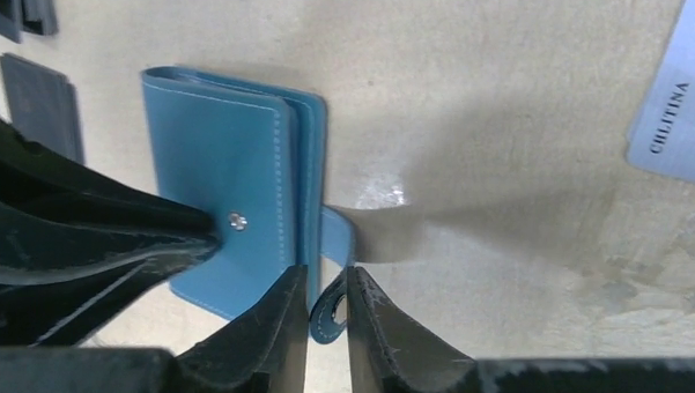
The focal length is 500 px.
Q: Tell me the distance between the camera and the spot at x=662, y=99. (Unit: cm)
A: 12.2 cm.
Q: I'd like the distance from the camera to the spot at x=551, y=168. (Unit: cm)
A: 14.2 cm.
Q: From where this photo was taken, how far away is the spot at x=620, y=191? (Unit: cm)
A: 13.5 cm.
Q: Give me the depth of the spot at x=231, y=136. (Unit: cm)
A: 17.4 cm.
